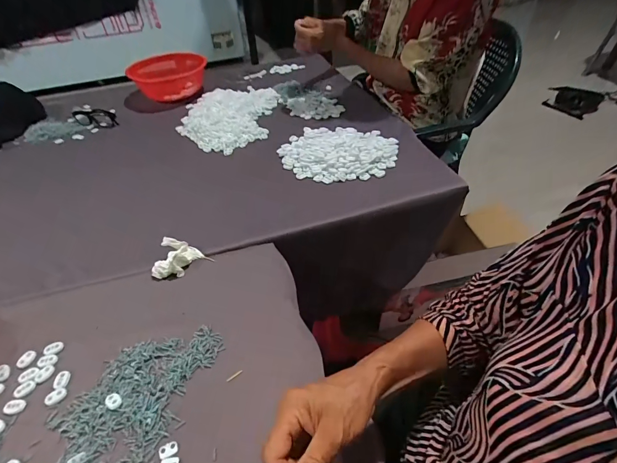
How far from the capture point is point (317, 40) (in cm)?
82.2

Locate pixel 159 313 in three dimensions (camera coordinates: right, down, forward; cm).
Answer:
(-21.3, 11.7, 49.0)

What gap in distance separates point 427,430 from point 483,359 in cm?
10.8

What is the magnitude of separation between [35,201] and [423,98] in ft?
2.877

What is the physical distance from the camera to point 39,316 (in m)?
0.489

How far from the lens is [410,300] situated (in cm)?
92.9

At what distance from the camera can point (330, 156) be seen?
2.457 ft

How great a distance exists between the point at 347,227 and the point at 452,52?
499 mm

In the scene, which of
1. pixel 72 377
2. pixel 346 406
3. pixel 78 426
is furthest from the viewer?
pixel 72 377

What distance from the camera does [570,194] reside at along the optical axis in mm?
1896

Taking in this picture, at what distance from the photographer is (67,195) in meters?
0.686

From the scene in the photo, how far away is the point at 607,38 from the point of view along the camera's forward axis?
6.518 feet

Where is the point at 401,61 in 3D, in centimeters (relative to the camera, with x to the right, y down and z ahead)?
(22.2, -40.5, 81.3)

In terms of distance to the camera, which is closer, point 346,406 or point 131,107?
point 346,406

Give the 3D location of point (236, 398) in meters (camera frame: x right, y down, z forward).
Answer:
(-0.084, 0.196, 0.403)

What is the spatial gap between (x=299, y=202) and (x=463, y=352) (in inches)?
16.09

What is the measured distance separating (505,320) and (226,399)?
0.319 m

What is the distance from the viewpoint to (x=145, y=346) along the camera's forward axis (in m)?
0.450

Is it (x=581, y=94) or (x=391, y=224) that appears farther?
(x=581, y=94)

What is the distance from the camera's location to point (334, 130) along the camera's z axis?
84.7 centimetres

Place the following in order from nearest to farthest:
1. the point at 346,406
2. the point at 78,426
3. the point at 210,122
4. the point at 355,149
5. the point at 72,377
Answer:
the point at 346,406 → the point at 78,426 → the point at 72,377 → the point at 355,149 → the point at 210,122

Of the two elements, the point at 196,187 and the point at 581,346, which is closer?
the point at 581,346

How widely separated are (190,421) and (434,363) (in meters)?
0.276
